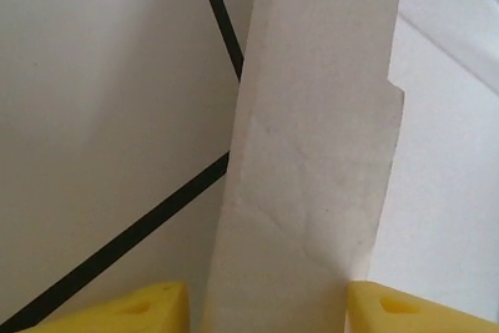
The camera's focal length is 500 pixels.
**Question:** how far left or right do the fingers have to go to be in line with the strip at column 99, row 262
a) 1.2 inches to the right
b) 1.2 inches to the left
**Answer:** b) 1.2 inches to the left

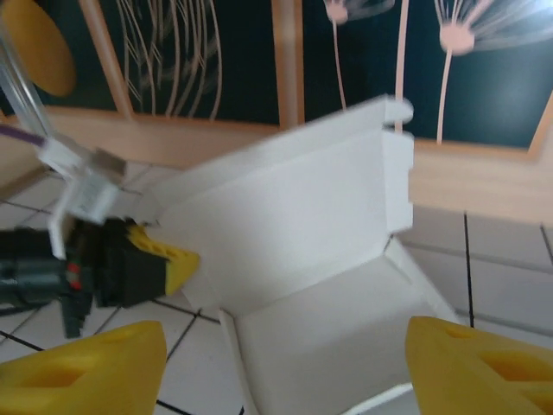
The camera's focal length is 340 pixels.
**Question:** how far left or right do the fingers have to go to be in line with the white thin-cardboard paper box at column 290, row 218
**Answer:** 0.4 inches to the right

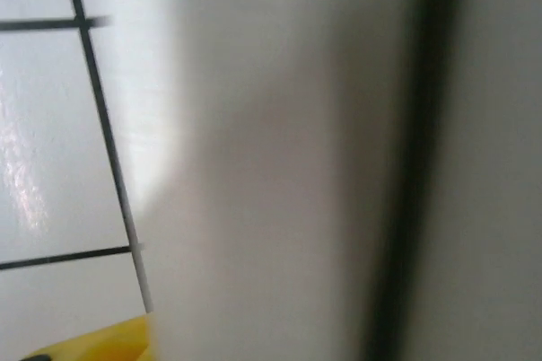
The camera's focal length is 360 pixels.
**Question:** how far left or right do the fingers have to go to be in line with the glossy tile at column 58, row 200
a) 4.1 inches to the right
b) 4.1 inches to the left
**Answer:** b) 4.1 inches to the left

